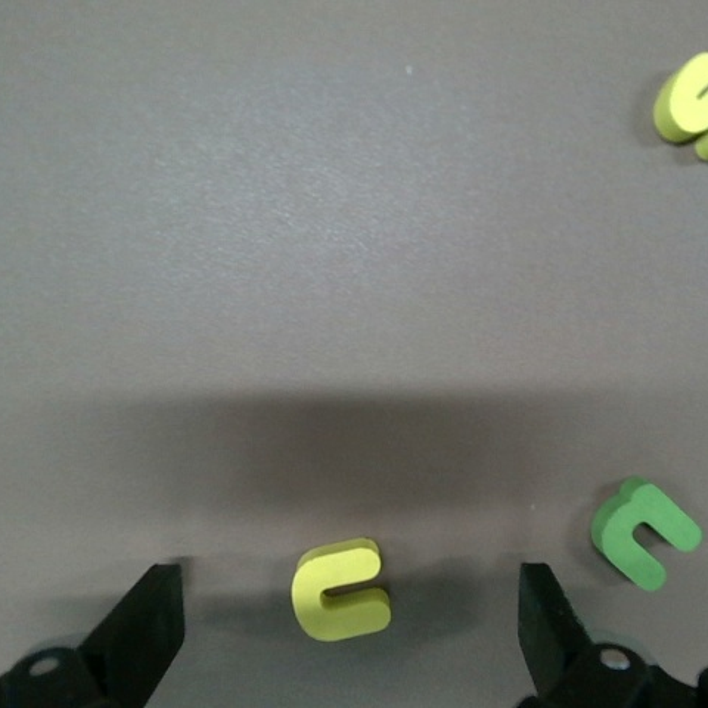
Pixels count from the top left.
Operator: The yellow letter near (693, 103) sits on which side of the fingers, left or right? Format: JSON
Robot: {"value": "right"}
